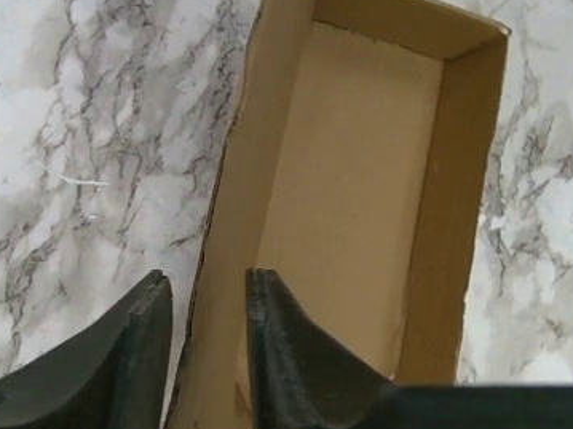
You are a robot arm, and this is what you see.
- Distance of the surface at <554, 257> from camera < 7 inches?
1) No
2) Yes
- 1)
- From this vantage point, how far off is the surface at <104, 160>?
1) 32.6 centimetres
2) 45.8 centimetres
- 1)
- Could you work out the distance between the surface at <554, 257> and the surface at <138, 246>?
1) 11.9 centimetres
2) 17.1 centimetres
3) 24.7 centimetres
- 3)
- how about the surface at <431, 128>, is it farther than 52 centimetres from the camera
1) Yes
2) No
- 2)
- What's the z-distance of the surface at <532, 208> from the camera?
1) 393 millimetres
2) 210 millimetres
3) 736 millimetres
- 1)
